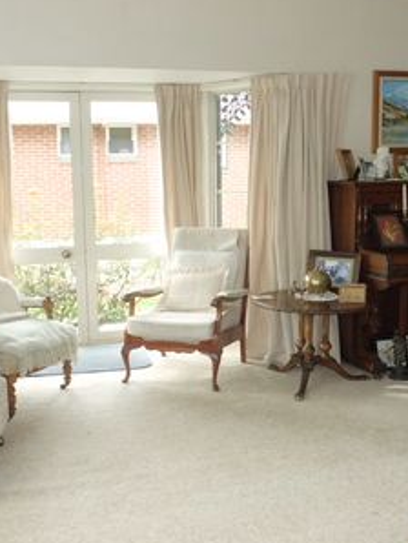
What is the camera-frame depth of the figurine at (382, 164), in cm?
425.8
